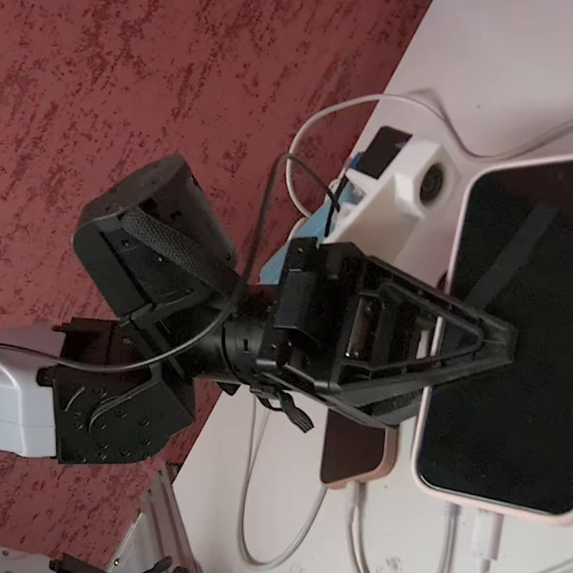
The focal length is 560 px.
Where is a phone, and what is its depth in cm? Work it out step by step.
Location: (544, 402)
Edges: (497, 513), (560, 155)
Apparent size = sqrt((560 - 497)**2 + (513 - 155)**2) = 364 px
Real size ~ 15.0 cm
Distance from the camera = focal length * real size / apparent size = 560 * 15.0 / 364 = 23.1 cm
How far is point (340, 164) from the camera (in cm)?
76.5
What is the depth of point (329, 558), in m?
0.415
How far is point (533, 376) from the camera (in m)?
0.227
